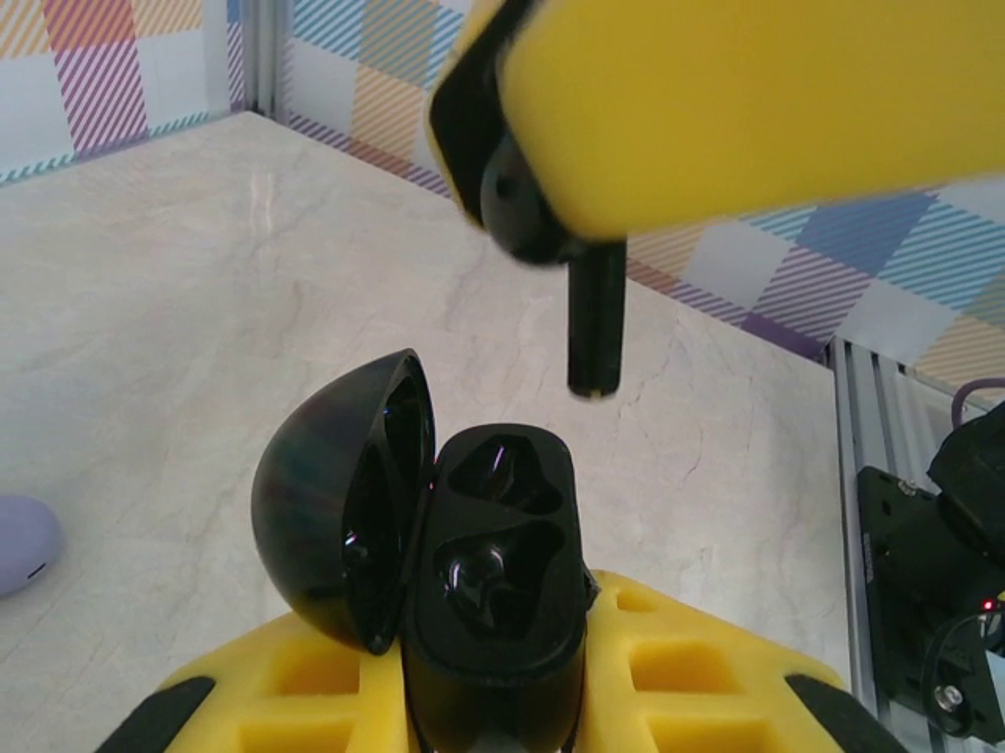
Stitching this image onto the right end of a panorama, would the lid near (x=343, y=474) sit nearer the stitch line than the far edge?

yes

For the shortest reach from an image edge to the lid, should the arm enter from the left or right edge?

left

